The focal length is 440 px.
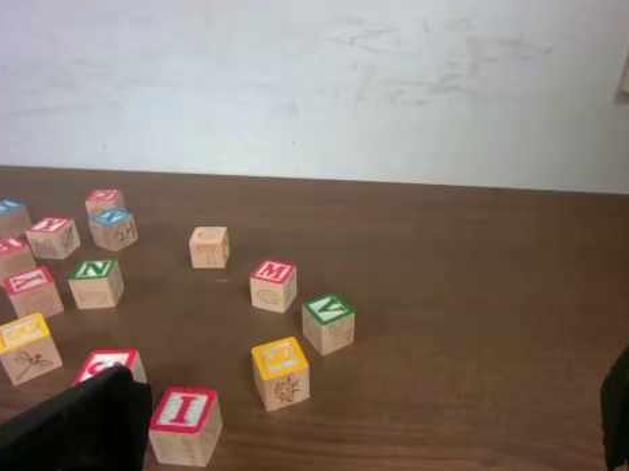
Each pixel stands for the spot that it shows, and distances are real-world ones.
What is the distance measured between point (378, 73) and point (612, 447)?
0.525 meters

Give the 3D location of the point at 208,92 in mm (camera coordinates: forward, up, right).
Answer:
(582, 185, -135)

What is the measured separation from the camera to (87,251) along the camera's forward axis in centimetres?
46.5

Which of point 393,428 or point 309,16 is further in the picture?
point 309,16

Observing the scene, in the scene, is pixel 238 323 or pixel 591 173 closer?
pixel 238 323

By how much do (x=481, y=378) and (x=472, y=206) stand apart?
0.290 m

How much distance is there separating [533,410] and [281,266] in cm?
22.1

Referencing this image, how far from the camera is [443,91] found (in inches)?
21.63

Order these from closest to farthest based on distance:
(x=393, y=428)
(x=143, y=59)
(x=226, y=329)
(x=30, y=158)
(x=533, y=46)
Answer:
(x=393, y=428)
(x=226, y=329)
(x=533, y=46)
(x=143, y=59)
(x=30, y=158)

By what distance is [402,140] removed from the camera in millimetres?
587

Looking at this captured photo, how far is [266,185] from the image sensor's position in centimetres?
61.0

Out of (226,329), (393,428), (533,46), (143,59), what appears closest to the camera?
(393,428)

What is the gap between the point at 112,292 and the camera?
1.262ft

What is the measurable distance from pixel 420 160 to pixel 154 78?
1.197 ft

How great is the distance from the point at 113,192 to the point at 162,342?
23.6cm

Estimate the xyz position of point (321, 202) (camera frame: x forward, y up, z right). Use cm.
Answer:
(55.9, 4.1, 1.0)

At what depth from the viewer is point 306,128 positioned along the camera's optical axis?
59.2cm

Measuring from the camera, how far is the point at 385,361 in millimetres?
328

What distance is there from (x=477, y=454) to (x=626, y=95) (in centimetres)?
50.9

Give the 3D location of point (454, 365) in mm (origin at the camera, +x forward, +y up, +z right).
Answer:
(322, -98, 105)

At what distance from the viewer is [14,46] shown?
1.900ft

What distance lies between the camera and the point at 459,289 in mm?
401

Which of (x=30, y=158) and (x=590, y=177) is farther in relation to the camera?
(x=30, y=158)
